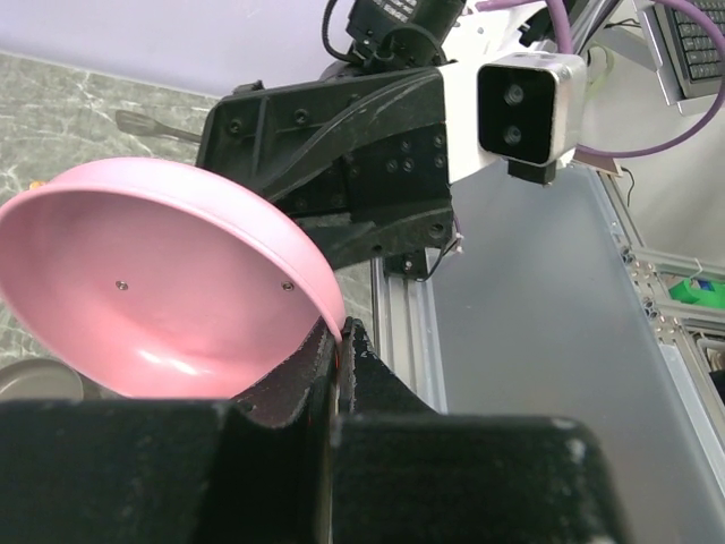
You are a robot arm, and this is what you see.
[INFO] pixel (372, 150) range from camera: 20.7 centimetres
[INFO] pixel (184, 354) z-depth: 18.2 centimetres
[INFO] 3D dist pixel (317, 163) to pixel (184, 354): 9.5 centimetres
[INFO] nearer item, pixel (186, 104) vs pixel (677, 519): pixel (677, 519)
